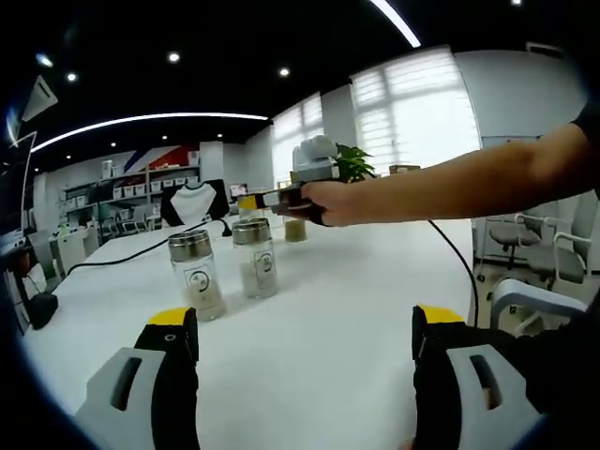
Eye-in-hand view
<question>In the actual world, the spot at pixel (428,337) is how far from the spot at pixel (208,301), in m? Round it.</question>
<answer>Somewhere around 0.18 m.</answer>
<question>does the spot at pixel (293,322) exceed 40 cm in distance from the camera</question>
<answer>no</answer>
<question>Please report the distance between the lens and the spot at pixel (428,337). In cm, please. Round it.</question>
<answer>I'd say 7 cm.</answer>
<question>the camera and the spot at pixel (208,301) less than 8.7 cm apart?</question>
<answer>no</answer>
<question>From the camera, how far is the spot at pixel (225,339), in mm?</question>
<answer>I'd say 138 mm.</answer>
